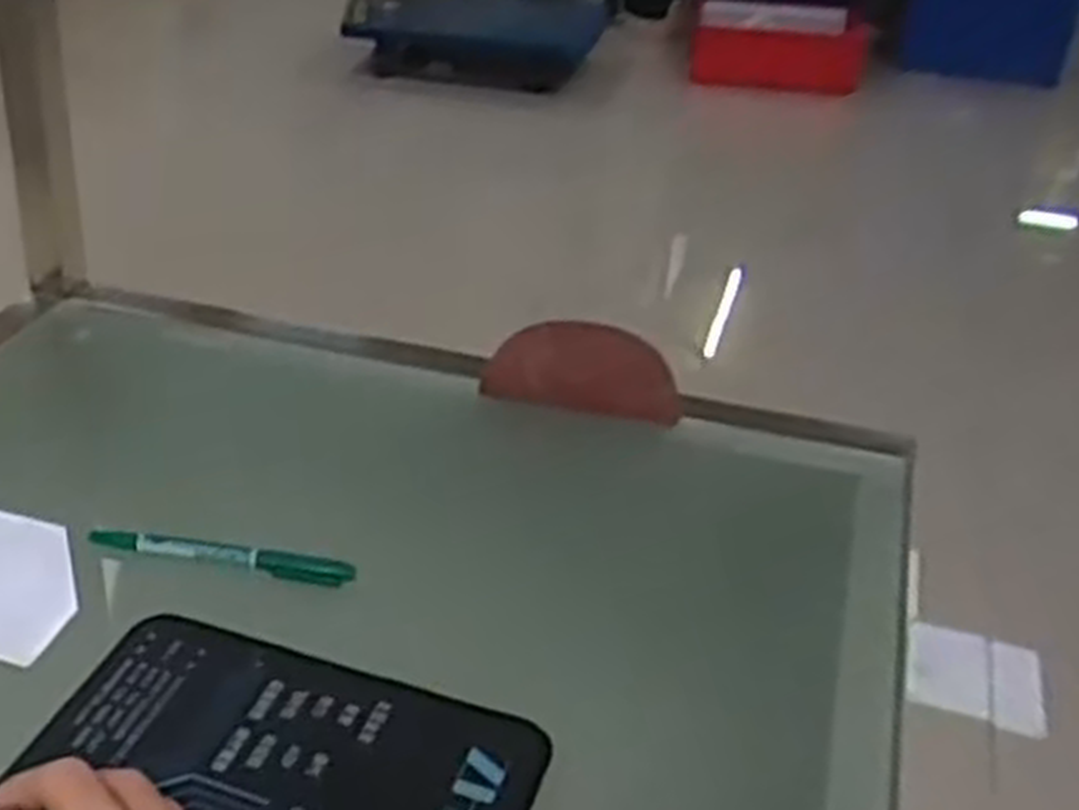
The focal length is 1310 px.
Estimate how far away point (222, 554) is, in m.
0.669
